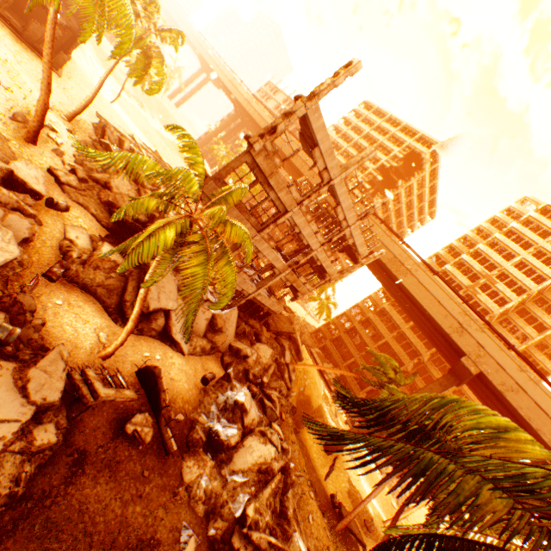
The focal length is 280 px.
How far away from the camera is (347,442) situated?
4.65m

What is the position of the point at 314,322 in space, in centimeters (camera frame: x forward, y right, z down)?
(7562, 1075, 1288)

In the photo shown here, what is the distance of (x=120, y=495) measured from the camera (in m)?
8.76

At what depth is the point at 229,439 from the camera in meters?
13.5

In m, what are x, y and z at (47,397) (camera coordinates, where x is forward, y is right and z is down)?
(8.02, -6.63, 3.54)

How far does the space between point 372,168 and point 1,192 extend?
60209 mm

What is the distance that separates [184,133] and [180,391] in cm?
1142

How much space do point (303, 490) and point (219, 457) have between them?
7.45 meters

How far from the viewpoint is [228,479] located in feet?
40.7

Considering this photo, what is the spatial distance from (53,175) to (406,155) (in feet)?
215

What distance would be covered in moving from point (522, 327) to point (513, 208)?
73.5ft

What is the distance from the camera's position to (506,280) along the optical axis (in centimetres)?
4197

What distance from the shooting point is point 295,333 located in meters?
30.9

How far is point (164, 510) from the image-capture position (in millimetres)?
9758

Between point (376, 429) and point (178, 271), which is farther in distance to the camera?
point (178, 271)

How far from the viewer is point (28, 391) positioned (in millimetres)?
7770

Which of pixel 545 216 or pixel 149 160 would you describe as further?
pixel 545 216

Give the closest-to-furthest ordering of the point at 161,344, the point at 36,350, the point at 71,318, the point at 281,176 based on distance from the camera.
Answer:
the point at 36,350, the point at 71,318, the point at 161,344, the point at 281,176

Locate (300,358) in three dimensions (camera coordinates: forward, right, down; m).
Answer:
(30.55, 2.72, 9.21)

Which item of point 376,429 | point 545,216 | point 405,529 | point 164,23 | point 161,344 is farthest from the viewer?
point 164,23

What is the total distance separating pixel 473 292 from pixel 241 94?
2430 inches

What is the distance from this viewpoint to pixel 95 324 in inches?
471

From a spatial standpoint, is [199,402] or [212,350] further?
[212,350]
